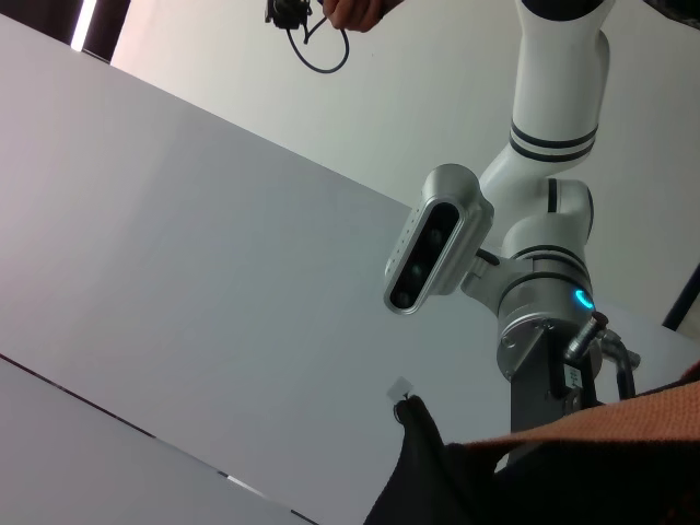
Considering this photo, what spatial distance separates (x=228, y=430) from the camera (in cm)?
81.7

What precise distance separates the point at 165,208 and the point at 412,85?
1.029m

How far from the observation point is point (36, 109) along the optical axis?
0.847 m

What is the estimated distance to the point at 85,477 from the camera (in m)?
0.752

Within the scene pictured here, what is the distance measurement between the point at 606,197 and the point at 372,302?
3.366 ft

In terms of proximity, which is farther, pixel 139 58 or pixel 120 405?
pixel 139 58

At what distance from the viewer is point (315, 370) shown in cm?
80.6

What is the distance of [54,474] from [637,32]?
149.6 cm

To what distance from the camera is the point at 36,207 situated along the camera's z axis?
0.844m

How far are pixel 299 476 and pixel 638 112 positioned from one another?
122.5cm

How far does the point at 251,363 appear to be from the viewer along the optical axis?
32.08 inches

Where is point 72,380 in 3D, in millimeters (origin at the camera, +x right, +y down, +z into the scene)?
(-336, 142, 836)

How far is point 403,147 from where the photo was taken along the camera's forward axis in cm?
170.4

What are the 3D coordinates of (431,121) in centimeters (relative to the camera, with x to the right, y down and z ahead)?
(22.4, -36.5, 168.9)

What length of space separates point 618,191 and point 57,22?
2482mm

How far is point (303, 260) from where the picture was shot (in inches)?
31.85

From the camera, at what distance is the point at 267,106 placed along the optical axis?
69.44 inches

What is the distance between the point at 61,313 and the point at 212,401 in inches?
8.69

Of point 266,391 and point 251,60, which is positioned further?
point 251,60

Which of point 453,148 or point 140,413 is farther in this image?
point 453,148

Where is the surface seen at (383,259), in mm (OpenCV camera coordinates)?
(49, -7, 800)
